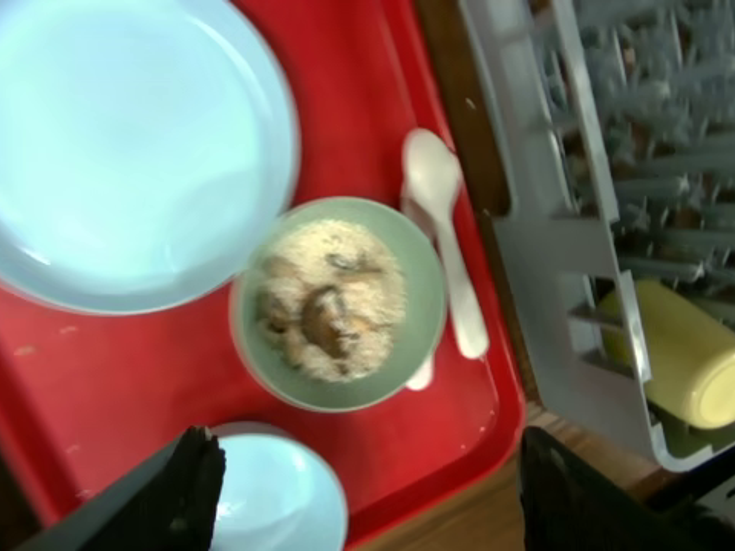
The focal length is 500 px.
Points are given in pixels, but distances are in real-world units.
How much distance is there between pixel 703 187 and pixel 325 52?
0.31 m

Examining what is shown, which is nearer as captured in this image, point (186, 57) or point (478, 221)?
point (186, 57)

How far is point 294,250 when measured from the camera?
299 mm

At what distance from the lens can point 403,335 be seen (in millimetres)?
311

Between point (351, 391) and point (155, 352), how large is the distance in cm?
11.8

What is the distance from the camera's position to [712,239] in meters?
0.32

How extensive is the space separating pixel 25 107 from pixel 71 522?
27.1 centimetres

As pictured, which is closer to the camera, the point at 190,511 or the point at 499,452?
the point at 190,511

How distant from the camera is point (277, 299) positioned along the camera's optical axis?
0.30m

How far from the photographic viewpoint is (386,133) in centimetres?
31.5

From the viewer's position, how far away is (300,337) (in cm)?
29.7

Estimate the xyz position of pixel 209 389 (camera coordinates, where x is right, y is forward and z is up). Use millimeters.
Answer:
(-97, 304, -70)

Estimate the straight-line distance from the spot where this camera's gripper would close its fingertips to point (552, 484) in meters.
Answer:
0.04

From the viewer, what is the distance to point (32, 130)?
260 millimetres

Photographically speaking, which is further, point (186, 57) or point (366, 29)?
point (366, 29)

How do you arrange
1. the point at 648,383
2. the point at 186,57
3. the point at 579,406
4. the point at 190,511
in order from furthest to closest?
the point at 579,406
the point at 648,383
the point at 186,57
the point at 190,511

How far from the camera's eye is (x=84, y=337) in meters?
0.28

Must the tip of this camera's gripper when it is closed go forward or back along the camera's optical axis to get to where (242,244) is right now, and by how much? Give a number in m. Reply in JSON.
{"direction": "forward", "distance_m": 0.193}

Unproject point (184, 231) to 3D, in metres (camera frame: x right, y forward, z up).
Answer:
(-0.105, 0.286, 0.025)

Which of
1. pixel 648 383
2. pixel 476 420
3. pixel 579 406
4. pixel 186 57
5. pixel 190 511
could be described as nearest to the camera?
pixel 190 511

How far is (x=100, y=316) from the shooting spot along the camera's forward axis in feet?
0.93

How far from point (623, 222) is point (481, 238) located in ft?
0.38

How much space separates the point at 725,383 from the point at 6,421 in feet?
1.32

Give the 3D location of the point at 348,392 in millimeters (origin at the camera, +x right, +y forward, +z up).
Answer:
(-11, 295, -70)

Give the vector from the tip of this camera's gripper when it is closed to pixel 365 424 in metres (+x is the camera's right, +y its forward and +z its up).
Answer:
(-0.001, 0.241, -0.067)

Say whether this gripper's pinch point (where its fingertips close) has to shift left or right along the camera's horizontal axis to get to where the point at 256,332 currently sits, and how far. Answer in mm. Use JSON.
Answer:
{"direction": "left", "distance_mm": 63}

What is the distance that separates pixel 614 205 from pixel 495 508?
25.2 centimetres
